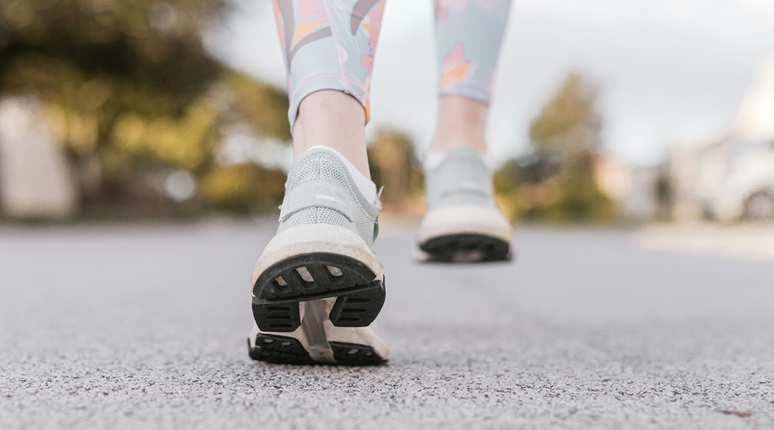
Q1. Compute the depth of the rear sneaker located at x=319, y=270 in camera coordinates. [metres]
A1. I'd estimate 0.52 metres.

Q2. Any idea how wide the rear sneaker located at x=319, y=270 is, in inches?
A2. About 3 inches.

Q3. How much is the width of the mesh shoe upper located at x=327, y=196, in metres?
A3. Probably around 0.07 metres.

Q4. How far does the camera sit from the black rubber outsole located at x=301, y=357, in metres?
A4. Roughly 0.57 metres from the viewpoint.

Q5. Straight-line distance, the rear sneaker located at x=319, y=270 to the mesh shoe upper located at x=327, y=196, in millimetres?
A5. My estimate is 65 millimetres.

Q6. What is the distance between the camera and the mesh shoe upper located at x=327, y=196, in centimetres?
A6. Close to 56 centimetres.

